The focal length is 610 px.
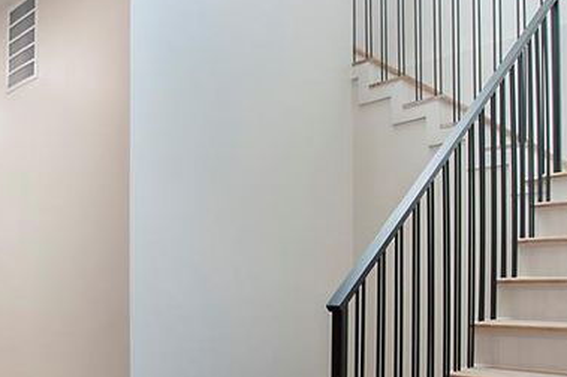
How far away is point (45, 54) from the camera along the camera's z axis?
3480mm

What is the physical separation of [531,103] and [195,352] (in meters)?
2.13

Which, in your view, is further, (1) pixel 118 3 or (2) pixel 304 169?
(2) pixel 304 169

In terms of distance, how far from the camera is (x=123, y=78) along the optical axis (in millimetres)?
2979

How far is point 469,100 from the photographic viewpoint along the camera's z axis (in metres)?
5.38

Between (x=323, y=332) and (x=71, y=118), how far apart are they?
2.06m

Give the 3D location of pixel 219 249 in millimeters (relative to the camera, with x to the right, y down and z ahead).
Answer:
(-360, 336, 3314)

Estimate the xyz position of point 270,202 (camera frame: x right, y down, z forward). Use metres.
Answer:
(-0.10, 0.10, 3.69)

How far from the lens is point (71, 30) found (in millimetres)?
3340

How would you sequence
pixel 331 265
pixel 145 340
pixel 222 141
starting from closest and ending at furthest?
pixel 145 340 → pixel 222 141 → pixel 331 265

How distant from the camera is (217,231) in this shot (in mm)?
3319

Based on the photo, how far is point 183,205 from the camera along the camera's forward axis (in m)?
3.13

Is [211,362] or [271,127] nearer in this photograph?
[211,362]

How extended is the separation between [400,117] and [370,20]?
50.1 inches

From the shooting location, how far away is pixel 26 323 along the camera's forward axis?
338 cm

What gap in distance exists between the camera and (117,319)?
2.82 m

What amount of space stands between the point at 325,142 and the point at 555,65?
137 cm

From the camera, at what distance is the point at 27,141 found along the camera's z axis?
3.53m

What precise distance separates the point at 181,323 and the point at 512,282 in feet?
5.03

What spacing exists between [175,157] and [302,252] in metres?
1.16

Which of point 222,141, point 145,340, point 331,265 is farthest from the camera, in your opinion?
point 331,265

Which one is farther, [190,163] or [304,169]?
[304,169]

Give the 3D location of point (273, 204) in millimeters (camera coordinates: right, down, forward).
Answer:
(-79, 107, 3715)
